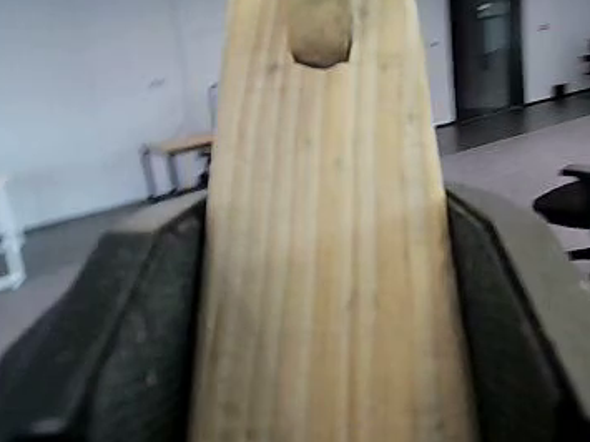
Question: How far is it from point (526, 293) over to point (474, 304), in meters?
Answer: I get 0.012 meters.

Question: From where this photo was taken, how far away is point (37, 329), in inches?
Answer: It's about 2.5 inches away.

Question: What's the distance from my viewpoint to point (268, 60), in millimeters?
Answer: About 87 millimeters.

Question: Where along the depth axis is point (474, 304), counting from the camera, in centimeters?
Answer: It's about 7.4 centimeters away.

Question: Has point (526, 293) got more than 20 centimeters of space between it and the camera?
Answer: no

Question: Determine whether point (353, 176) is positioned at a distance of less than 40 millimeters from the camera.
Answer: no

